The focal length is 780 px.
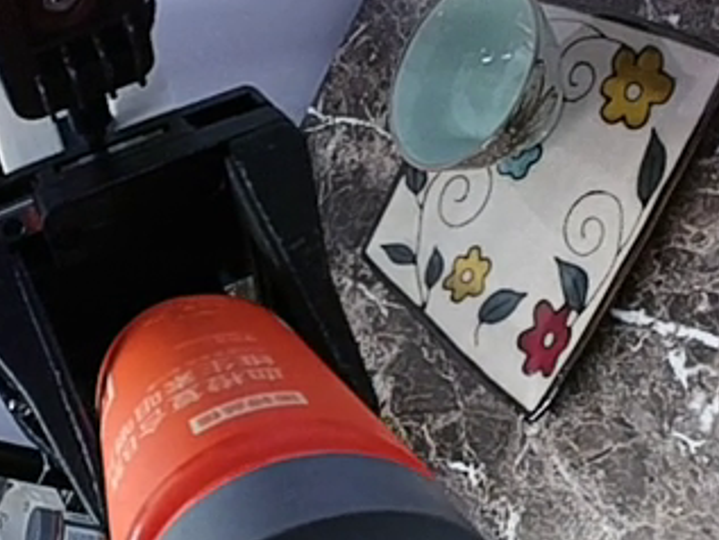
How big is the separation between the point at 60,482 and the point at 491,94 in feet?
2.113

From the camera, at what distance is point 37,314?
6.47 inches

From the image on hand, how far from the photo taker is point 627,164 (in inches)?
15.23

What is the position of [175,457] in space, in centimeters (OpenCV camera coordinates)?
(-2.5, 2.6, 10.4)

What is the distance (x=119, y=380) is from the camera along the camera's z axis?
0.149 meters

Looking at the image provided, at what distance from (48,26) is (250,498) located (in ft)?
0.352

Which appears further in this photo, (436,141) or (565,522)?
(436,141)

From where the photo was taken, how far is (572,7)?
17.39 inches

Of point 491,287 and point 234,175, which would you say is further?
point 491,287

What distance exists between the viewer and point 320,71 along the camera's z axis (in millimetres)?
742

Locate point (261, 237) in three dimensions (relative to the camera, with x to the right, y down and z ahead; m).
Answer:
(-0.023, -0.008, 0.183)

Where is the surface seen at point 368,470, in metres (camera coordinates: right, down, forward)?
(0.001, 0.024, 0.093)

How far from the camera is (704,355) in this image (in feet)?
1.089

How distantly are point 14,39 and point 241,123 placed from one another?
69 millimetres

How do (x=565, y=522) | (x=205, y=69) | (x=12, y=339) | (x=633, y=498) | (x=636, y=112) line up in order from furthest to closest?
(x=205, y=69) > (x=636, y=112) > (x=565, y=522) > (x=633, y=498) > (x=12, y=339)

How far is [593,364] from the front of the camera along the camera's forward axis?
1.252 feet

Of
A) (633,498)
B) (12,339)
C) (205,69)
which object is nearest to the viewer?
(12,339)

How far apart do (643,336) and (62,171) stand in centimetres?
28.1

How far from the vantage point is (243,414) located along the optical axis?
0.110 m

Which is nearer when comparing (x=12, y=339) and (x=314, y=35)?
(x=12, y=339)

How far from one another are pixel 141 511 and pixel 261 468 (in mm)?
19

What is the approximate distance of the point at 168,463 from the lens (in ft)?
0.338

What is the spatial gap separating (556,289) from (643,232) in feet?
0.207
